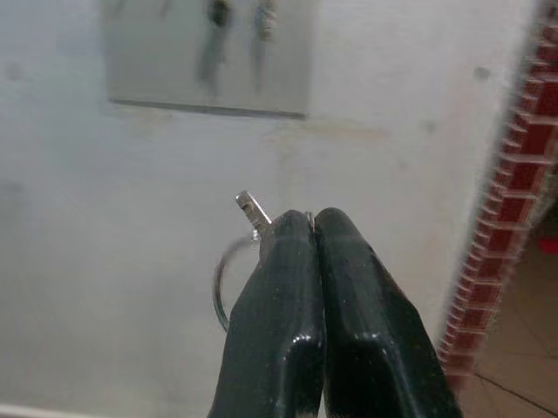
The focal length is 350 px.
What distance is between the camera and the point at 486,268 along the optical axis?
54.3 centimetres

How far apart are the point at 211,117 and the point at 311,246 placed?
19.26 inches

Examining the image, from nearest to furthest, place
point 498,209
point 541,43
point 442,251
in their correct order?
point 541,43, point 498,209, point 442,251

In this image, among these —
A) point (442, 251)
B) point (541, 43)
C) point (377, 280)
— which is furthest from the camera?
point (442, 251)

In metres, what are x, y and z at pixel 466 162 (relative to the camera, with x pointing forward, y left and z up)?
(0.522, -0.278, 0.067)

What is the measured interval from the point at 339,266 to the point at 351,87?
1.545 ft

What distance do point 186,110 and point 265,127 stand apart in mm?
123

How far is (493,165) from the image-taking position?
0.514 m

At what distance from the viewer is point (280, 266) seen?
6.8 centimetres

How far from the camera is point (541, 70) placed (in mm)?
433

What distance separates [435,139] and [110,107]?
49.7 cm

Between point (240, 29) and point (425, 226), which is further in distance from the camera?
point (425, 226)

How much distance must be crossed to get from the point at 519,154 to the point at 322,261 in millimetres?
518

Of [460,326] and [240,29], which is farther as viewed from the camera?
[460,326]

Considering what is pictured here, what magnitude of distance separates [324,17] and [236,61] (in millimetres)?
130

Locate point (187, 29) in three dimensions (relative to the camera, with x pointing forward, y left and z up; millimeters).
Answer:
(481, 124, 244)

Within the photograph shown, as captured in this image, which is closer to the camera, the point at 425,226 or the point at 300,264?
the point at 300,264

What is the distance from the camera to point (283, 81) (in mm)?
496

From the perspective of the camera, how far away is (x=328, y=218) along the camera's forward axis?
0.291 feet

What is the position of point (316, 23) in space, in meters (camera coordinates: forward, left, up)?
(0.463, -0.049, 0.243)

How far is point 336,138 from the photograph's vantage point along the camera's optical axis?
52.5 centimetres

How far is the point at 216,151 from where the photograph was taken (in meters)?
0.555

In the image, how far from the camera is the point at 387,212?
56.4 cm
